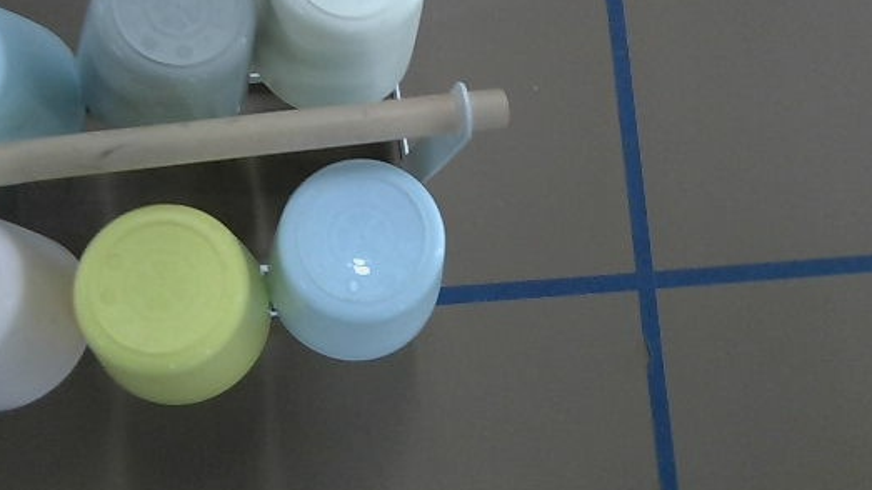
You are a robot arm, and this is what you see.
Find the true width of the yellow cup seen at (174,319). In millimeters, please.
Around 59 mm across.
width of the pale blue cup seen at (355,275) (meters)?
The pale blue cup seen at (355,275): about 0.057 m.
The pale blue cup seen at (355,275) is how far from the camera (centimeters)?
Estimated at 25.6 cm.
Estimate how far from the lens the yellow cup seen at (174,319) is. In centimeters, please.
The yellow cup seen at (174,319) sits about 24.9 cm away.
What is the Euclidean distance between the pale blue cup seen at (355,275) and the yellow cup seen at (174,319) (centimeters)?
~6.1 cm
